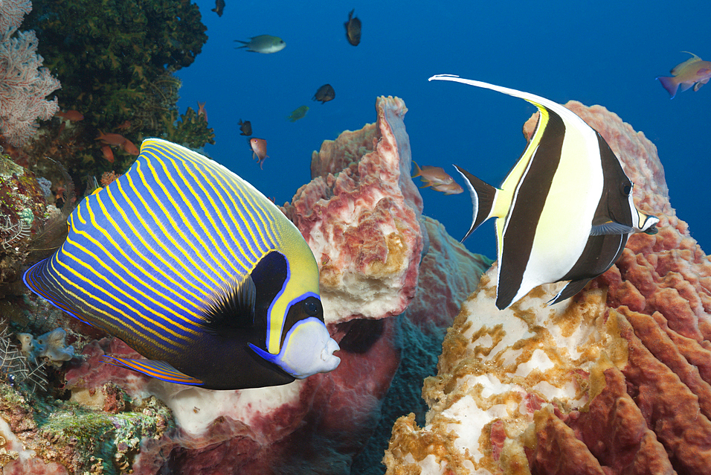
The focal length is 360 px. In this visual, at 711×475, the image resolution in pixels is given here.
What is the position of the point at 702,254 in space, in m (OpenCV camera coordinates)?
(1.79, 0.09, 1.87)

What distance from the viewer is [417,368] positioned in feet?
10.3

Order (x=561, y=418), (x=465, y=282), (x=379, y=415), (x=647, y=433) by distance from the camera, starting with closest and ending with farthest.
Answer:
1. (x=647, y=433)
2. (x=561, y=418)
3. (x=379, y=415)
4. (x=465, y=282)

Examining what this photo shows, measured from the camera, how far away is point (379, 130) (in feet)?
7.74

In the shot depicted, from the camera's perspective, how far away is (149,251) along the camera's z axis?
856 mm

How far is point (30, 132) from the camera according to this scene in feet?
11.9

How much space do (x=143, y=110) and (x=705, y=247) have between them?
63.6 m

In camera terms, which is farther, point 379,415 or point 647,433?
point 379,415

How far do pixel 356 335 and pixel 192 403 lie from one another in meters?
1.12

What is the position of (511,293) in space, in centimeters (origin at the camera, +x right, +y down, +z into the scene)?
(52, 19, 121)

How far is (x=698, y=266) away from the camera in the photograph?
1798 millimetres

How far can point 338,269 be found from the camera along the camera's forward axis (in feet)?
6.23

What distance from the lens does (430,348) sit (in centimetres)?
331

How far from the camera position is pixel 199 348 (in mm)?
899

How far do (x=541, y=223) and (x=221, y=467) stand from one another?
205 centimetres

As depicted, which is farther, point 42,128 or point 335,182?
point 42,128

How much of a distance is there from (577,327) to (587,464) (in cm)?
63

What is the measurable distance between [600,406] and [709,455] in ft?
0.86

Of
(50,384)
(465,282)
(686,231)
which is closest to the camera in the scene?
(50,384)

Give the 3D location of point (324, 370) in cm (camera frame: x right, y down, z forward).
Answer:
(-8, 33, 88)

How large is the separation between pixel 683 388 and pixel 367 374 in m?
1.76

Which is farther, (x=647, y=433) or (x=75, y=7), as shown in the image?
(x=75, y=7)

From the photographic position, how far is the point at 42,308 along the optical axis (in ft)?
6.01
